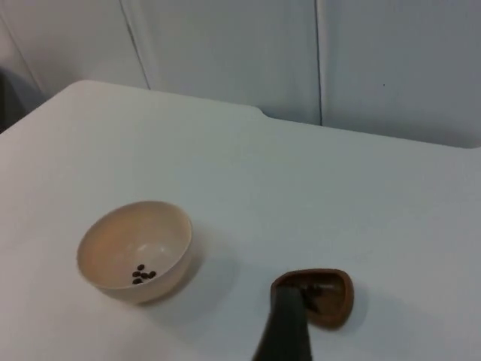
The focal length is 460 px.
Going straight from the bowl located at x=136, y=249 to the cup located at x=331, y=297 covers 0.273 m.
